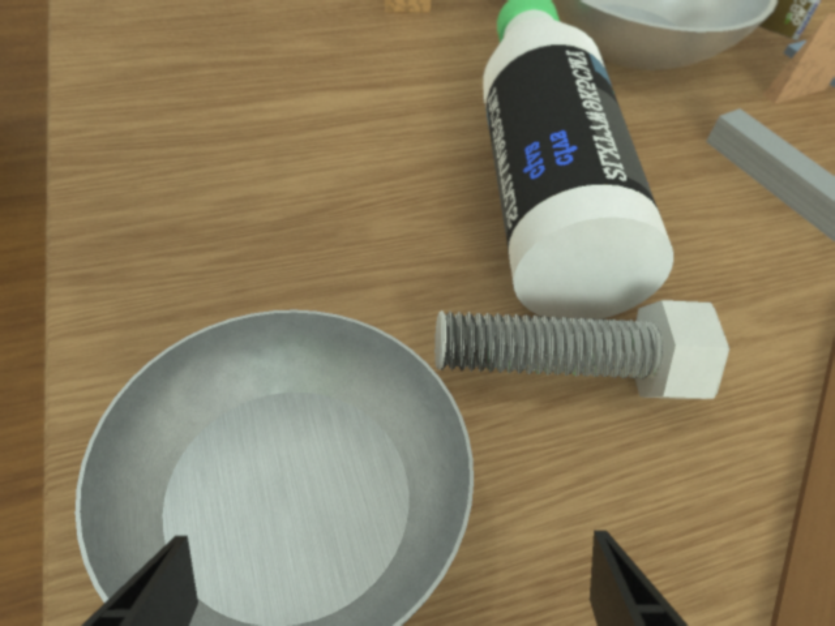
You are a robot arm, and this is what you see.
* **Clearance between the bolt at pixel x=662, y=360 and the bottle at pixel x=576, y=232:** 0.005 meters
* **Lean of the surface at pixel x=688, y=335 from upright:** 90 deg
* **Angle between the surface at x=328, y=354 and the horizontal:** 54 deg
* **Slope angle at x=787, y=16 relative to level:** 90 deg
